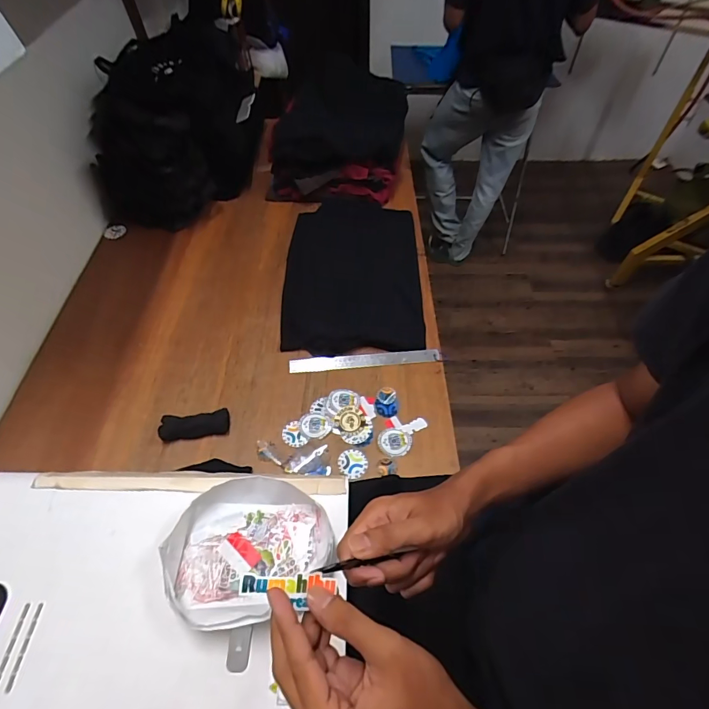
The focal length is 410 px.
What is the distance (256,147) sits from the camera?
1.289 metres

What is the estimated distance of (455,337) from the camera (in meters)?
1.923

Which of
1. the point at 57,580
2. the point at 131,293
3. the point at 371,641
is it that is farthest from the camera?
the point at 131,293

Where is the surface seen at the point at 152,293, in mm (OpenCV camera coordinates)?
(-507, -152, 1043)

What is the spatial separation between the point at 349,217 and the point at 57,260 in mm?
768

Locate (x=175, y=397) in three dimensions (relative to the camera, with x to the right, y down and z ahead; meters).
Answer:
(-0.368, 0.088, 0.851)

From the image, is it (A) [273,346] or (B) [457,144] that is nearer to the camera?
(A) [273,346]

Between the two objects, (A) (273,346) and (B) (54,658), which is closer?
(B) (54,658)

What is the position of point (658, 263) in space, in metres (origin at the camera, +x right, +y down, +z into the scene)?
(1.587, -0.475, 2.095)

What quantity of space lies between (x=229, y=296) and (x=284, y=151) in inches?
17.74

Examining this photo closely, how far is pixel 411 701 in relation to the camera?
249 mm

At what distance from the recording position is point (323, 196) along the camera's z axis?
119.6 centimetres

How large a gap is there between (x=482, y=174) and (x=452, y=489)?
6.050 ft

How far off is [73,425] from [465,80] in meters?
1.717

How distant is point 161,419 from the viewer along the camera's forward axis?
2.595 feet

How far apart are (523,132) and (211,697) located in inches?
81.07

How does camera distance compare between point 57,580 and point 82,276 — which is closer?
point 57,580

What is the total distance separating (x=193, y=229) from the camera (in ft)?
3.884

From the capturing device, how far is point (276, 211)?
1228 mm

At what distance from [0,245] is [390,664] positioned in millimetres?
1207

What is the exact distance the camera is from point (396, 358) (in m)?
0.898

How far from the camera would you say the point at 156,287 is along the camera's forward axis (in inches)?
41.46

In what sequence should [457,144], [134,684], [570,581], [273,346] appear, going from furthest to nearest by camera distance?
[457,144] → [273,346] → [134,684] → [570,581]
